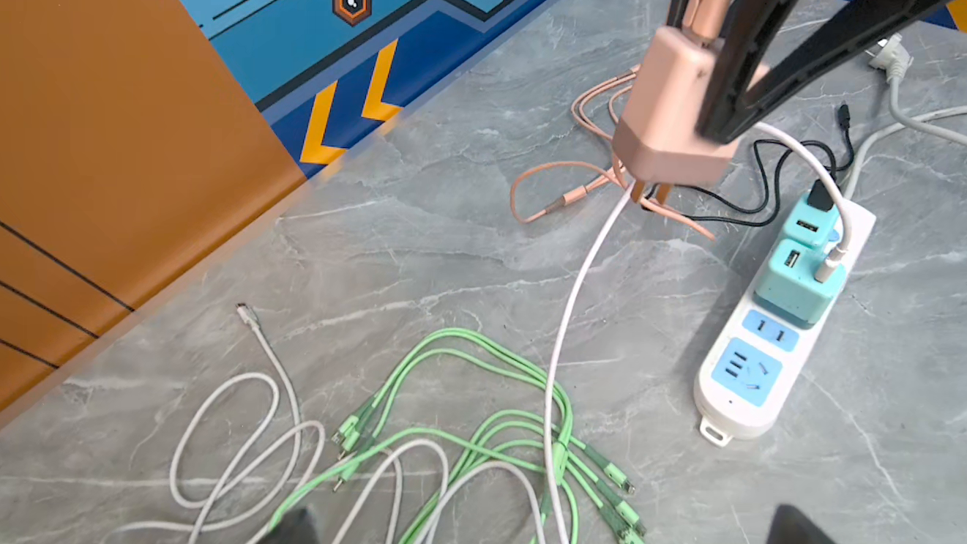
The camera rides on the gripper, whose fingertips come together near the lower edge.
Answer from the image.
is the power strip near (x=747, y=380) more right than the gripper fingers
Yes.
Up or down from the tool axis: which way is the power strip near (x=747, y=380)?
down
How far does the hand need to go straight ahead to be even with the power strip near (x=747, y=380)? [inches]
7.1
